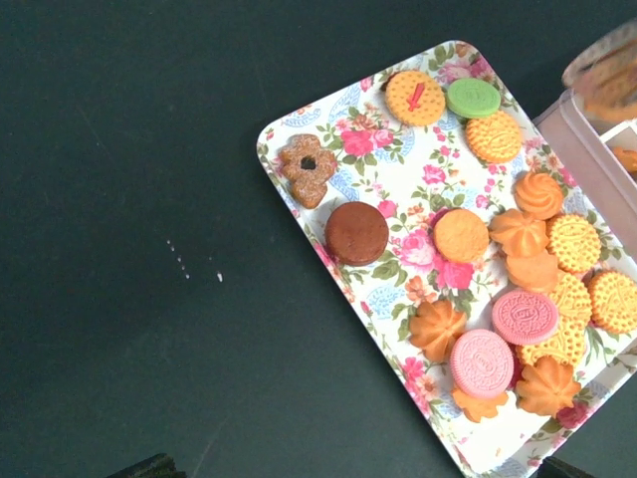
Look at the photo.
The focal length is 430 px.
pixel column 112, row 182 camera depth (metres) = 0.303
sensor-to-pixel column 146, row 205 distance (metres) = 0.302
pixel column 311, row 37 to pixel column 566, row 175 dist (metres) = 0.238
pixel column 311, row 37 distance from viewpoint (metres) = 0.356
